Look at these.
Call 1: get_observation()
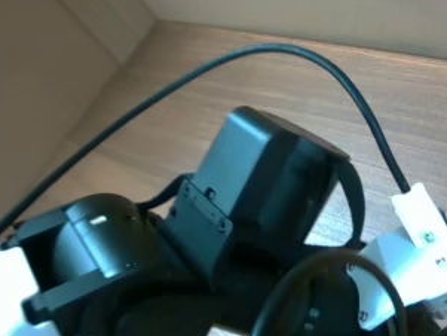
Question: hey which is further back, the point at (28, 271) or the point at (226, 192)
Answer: The point at (226, 192) is farther.

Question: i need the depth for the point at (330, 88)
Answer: It's 60.2cm away.

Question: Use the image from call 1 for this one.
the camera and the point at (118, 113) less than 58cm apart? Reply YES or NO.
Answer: NO

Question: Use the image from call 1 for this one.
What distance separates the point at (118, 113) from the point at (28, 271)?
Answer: Approximately 64.5cm.

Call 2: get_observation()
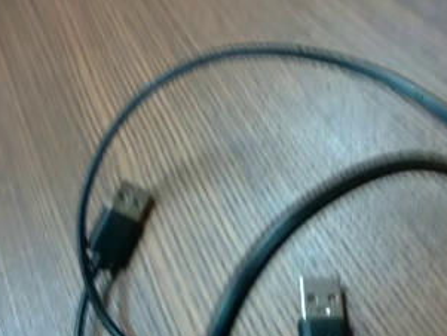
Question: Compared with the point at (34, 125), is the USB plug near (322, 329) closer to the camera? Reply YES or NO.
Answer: YES

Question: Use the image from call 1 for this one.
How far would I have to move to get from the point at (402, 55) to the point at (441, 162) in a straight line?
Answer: I get 16.2cm.

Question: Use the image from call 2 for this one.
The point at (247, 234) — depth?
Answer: The point at (247, 234) sits about 16.6cm away.

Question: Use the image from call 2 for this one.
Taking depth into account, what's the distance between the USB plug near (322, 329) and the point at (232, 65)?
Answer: Just about 11.8cm.

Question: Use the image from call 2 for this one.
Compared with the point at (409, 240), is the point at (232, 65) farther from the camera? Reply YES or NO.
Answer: YES

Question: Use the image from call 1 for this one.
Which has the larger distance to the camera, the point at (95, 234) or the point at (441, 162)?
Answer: The point at (441, 162), I'd say.

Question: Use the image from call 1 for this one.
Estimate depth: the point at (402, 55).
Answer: About 57.1cm.

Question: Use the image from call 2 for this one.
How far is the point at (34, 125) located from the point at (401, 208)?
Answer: Straight line: 17.4cm.

